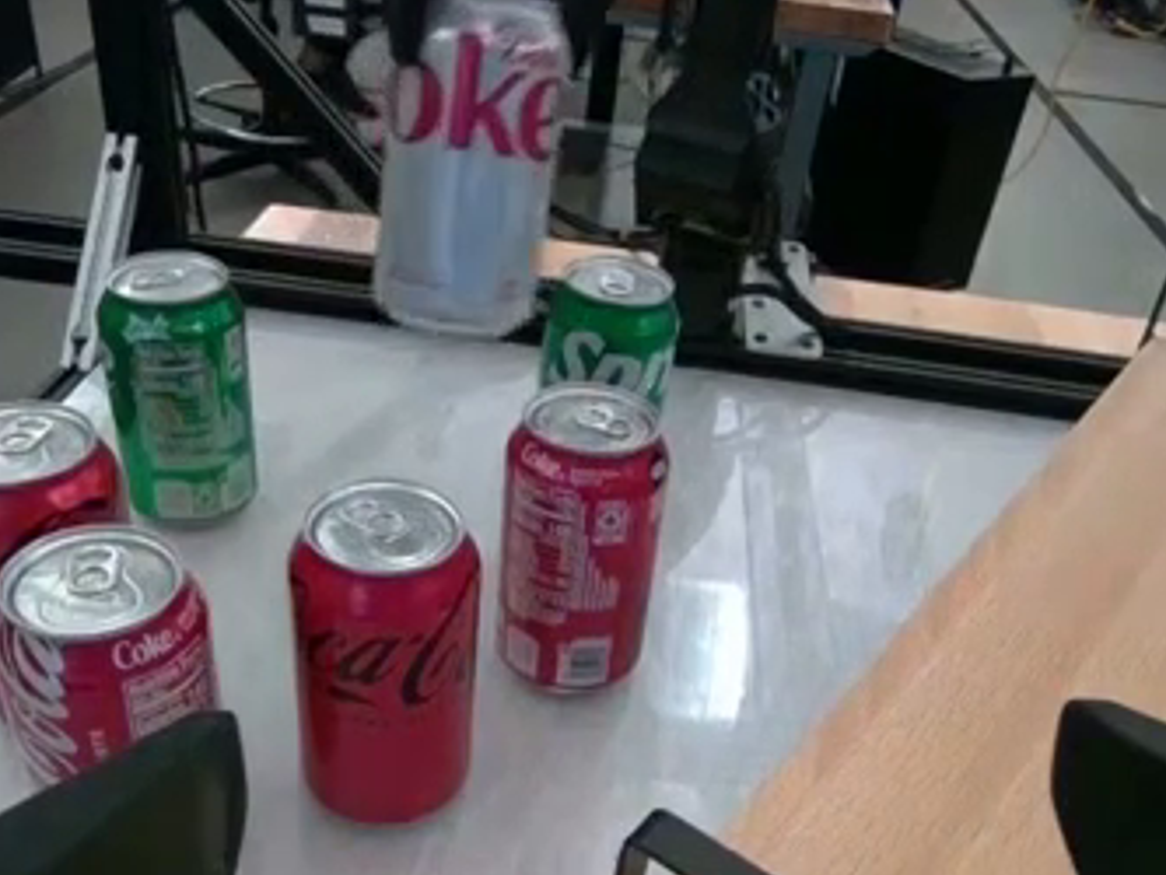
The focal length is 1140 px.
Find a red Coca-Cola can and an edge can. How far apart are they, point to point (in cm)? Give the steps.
Red Coca-Cola can: pixel (383, 568), depth ≈ 35.9 cm
Edge can: pixel (614, 323), depth ≈ 53.1 cm
Difference in the image plane ≈ 14.3 cm
Depth difference = 53.1 − 35.9 = 17.2 cm
Total distance = √(difference in the image plane² + depth difference²) = √(14.3² + 17.2²) = 22.4 cm
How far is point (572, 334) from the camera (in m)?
0.543
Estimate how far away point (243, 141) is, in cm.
305.4
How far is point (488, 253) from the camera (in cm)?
44.4
